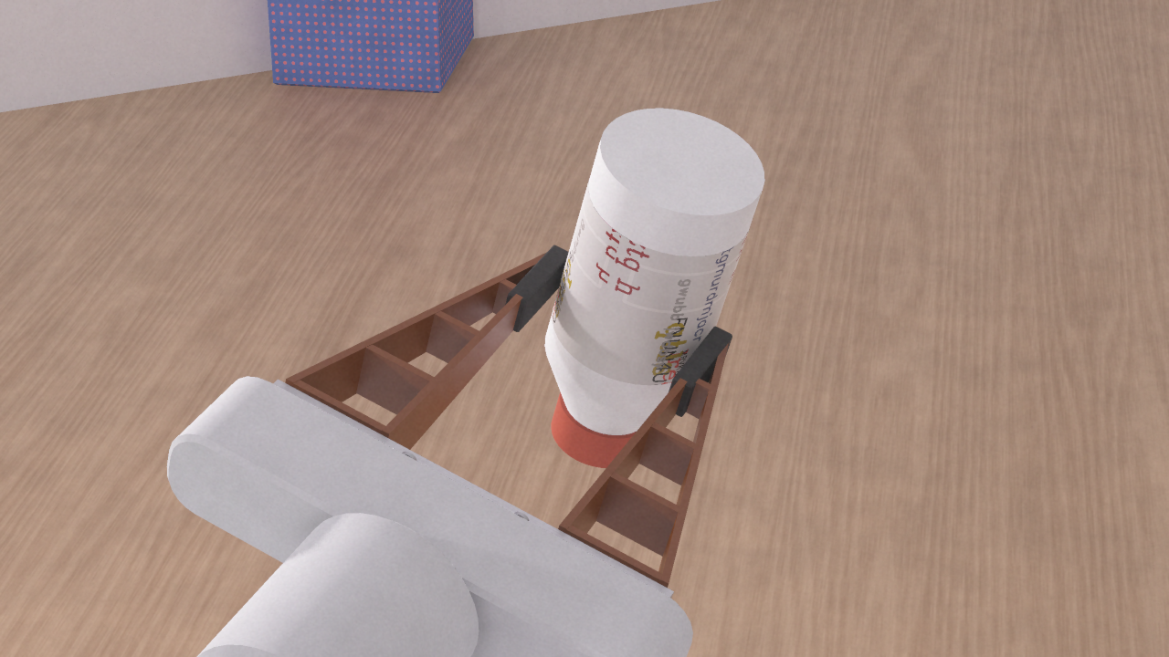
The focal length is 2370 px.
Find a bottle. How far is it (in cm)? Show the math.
Location: (646, 271)
Edge pixels: (565, 264), (719, 315)
Apparent span = √((719 − 565)² + (315 − 264)²) = 162 px
Actual span ≈ 4.7 cm
Depth = focal length × actual span / apparent span = 2370 × 4.7 / 162 = 68.8 cm
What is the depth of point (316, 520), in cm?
59.9
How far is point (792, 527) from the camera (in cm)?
220.8
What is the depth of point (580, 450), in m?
0.72
